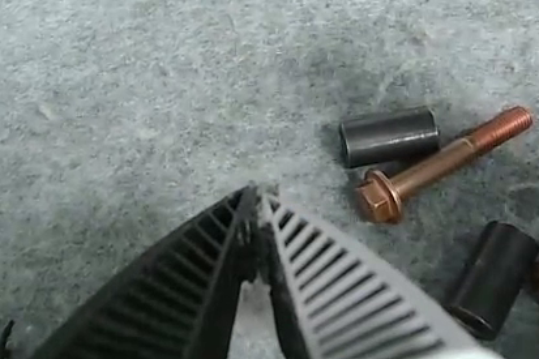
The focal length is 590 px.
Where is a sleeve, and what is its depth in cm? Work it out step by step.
Position in the image: (389, 137)
Edges: (341, 144), (437, 129)
Span in the image = sqrt((437 - 341)^2 + (144 - 129)^2) = 97 px
Real span ≈ 3.4 cm
Distance = focal length * real span / span in the image = 590 * 3.4 / 97 = 20.7 cm
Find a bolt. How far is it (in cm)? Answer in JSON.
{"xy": [441, 163], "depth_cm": 20.3}
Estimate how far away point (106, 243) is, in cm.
20.6
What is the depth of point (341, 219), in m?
0.203
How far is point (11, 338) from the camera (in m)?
0.191
